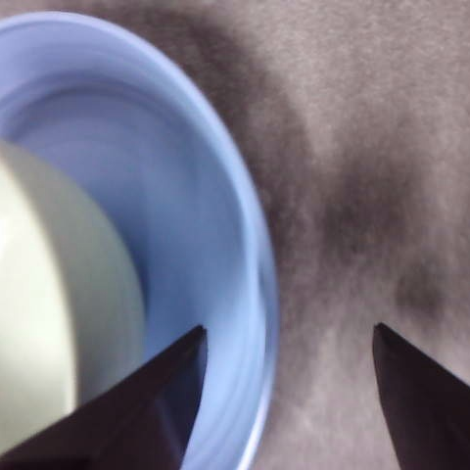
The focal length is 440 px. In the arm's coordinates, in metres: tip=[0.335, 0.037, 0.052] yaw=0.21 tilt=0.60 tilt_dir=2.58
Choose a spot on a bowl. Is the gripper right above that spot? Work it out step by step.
Bowl: at (25, 313)
Spot straight below the gripper: (323, 326)
Gap right in the picture ≈ -0.083 m
Gap up in the picture ≈ 0.003 m
Picture right, in the arm's axes = (cos(yaw), sin(yaw)) = (cos(0.21), sin(0.21)) = (0.978, 0.208)
Picture up, in the arm's axes = (-sin(yaw), cos(yaw)) = (-0.208, 0.978)
Move = gap right × picture right + gap up × picture up = -0.083 × (0.978, 0.208) + 0.003 × (-0.208, 0.978) = (-0.082, -0.014) m
Target = tip + move = (0.335, 0.037) + (-0.082, -0.014) = (0.253, 0.023) m
Length of the move = √((-0.082)² + (-0.014)²) = 0.083 m
Lined up (within 0.02 m)? 0.083 ≥ 0.02, so no
